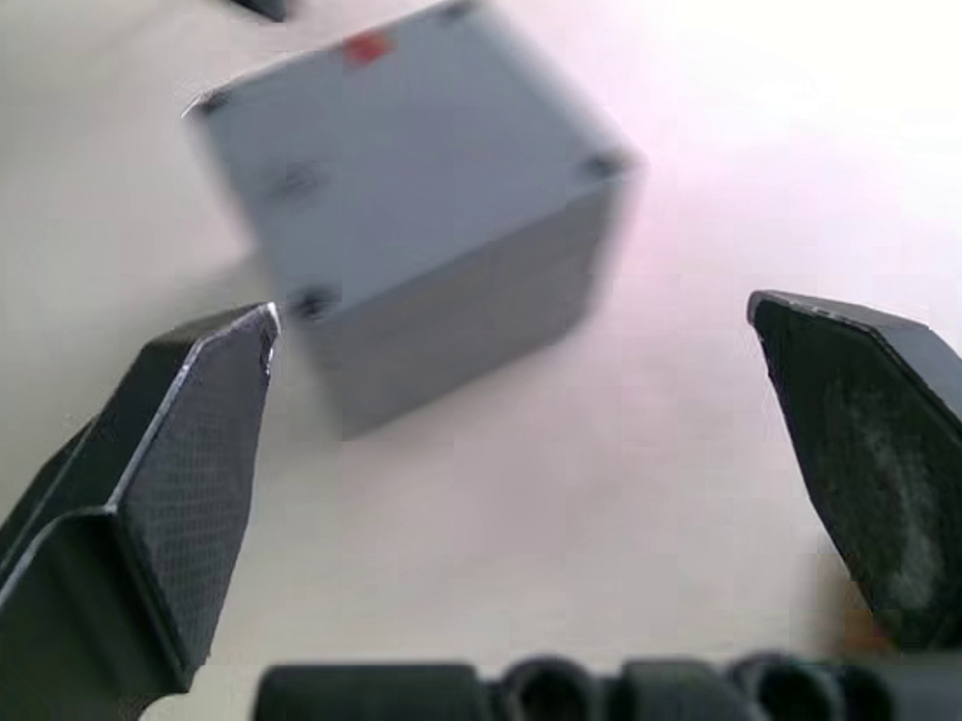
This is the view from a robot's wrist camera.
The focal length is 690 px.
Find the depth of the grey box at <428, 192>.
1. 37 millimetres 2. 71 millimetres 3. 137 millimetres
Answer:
3. 137 millimetres
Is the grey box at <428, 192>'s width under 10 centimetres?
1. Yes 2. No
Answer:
1. Yes
